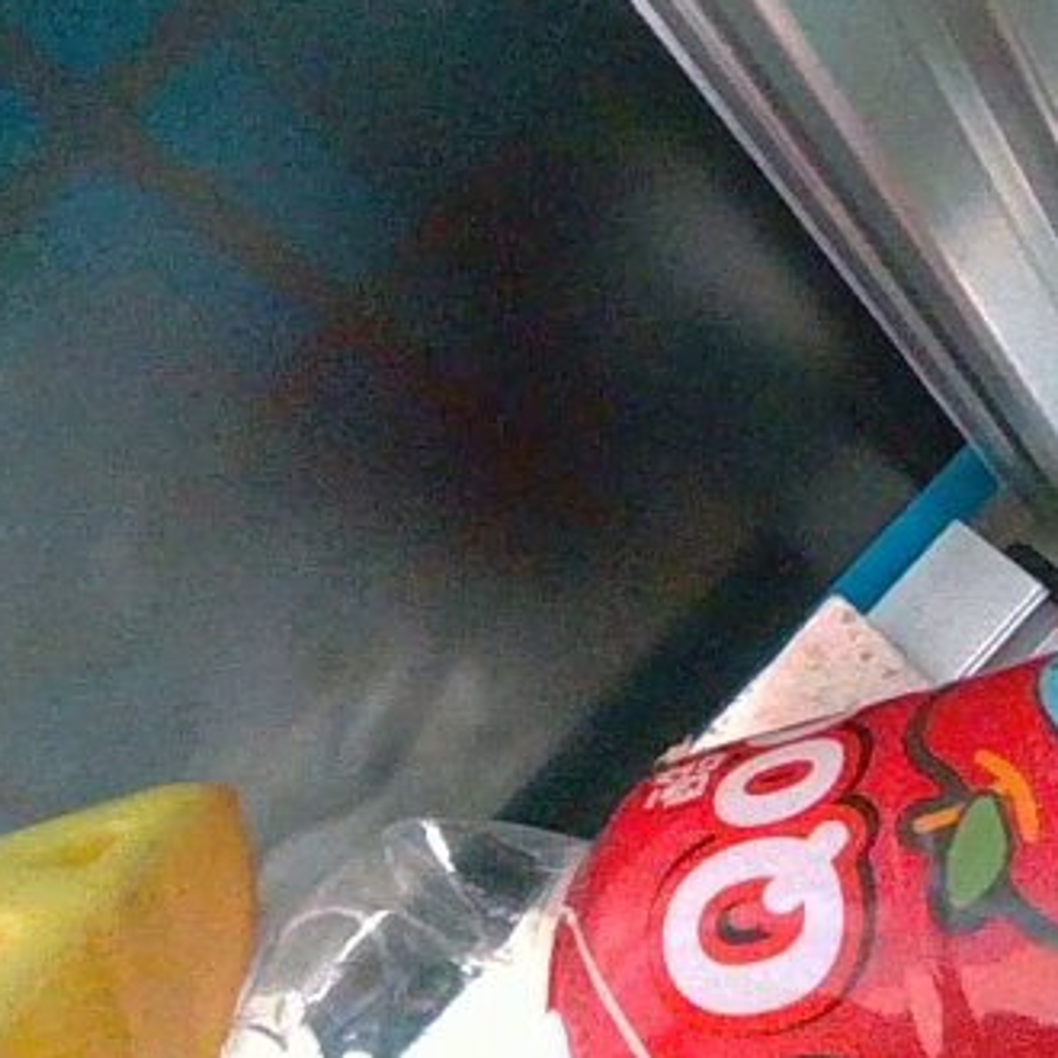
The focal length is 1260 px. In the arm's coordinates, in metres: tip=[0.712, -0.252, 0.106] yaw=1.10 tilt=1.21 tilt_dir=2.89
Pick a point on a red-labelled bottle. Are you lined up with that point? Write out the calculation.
Red-labelled bottle: at (876, 918)
Spot straight below the gripper: (797, 921)
Error right in the picture ~ 0.007 m
Error up in the picture ~ -0.001 m
Picture right, in the arm's axes = (cos(yaw), sin(yaw)) = (cos(1.10), sin(1.10)) = (0.454, 0.891)
Picture up, in the arm's axes = (-sin(yaw), cos(yaw)) = (-0.891, 0.454)
Move = error right * picture right + error up * picture up = 0.007 * (0.454, 0.891) + (-0.001) * (-0.891, 0.454) = (0.004, 0.006) m
Goal = tip + move = (0.712, -0.252) + (0.004, 0.006) = (0.716, -0.246) m
Distance to move = sqrt(0.004**2 + 0.006**2) = 0.007 m
Lined up (within 0.02 m)? 0.007 < 0.02, so yes
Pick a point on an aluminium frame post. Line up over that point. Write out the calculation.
Aluminium frame post: at (908, 84)
Spot straight below the gripper: (797, 921)
Error right in the picture ~ 0.028 m
Error up in the picture ~ 0.073 m
Picture right, in the arm's axes = (cos(yaw), sin(yaw)) = (cos(1.10), sin(1.10)) = (0.454, 0.891)
Picture up, in the arm's axes = (-sin(yaw), cos(yaw)) = (-0.891, 0.454)
Move = error right * picture right + error up * picture up = 0.028 * (0.454, 0.891) + 0.073 * (-0.891, 0.454) = (-0.052, 0.058) m
Goal = tip + move = (0.712, -0.252) + (-0.052, 0.058) = (0.660, -0.194) m
Distance to move = sqrt((-0.052)**2 + 0.058**2) = 0.078 m
Already lined up (within 0.02 m)? 0.078 >= 0.02, so no
